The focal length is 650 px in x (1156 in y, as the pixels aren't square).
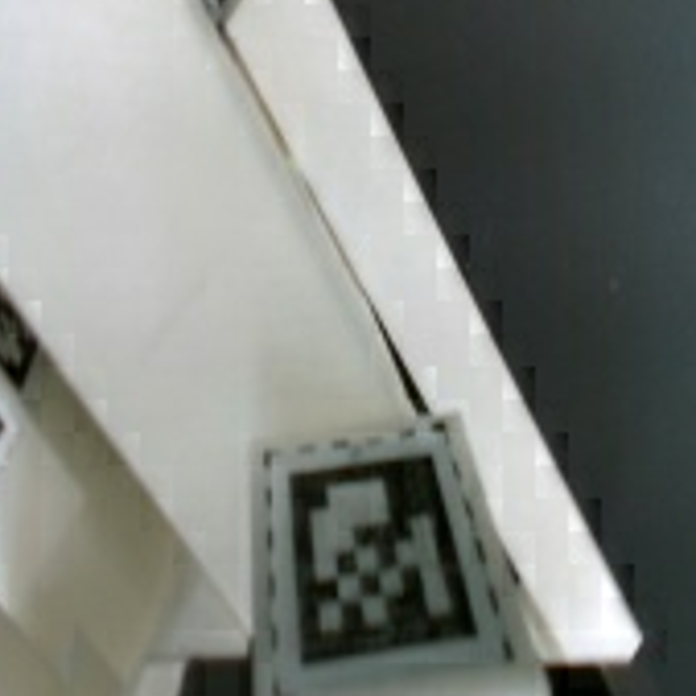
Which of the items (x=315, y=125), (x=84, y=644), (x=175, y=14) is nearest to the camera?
(x=175, y=14)

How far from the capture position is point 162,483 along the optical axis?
9.4 centimetres

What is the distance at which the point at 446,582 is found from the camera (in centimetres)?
7.1

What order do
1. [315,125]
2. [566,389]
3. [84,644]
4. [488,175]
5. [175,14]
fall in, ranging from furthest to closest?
[566,389], [488,175], [315,125], [84,644], [175,14]

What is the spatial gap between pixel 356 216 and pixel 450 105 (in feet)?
0.160

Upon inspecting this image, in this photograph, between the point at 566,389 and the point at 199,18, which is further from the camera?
the point at 566,389

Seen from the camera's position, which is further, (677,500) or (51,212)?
(677,500)

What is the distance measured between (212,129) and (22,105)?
0.023m

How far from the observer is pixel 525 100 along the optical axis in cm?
20.2

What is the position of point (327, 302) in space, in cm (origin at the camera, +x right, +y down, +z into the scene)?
(-0.3, -0.4, 9.4)

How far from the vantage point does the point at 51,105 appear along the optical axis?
3.22 inches

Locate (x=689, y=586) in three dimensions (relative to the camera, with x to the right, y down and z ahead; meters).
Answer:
(0.134, 0.053, 0.255)

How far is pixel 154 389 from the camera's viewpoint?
0.091 metres

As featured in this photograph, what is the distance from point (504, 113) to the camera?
201 millimetres

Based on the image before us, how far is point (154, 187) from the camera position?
8.6 cm

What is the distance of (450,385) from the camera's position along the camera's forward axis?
18.0 centimetres

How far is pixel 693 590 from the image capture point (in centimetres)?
25.7

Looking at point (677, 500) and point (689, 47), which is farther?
point (677, 500)

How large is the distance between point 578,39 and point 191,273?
15.3 cm

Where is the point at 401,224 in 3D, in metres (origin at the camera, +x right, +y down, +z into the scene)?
(0.014, -0.018, 0.168)

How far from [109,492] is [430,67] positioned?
0.115 metres
